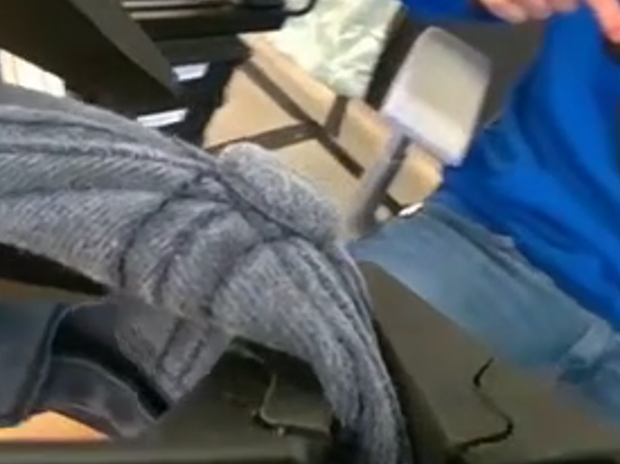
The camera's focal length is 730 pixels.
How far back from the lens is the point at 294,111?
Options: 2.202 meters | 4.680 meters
2.202 meters
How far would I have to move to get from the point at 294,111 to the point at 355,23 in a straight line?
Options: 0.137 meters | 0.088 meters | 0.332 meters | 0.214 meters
0.332 meters
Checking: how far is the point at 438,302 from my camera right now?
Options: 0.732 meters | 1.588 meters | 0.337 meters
0.732 meters
